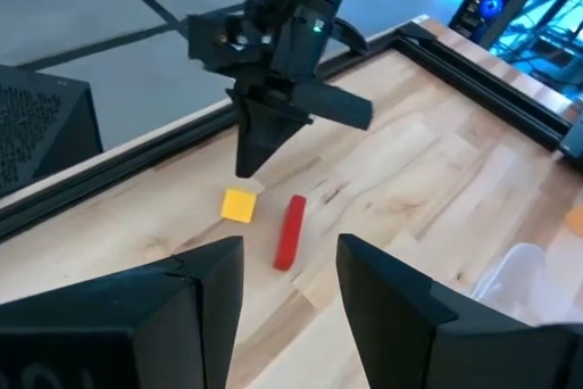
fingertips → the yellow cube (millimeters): 268
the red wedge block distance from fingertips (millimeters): 268
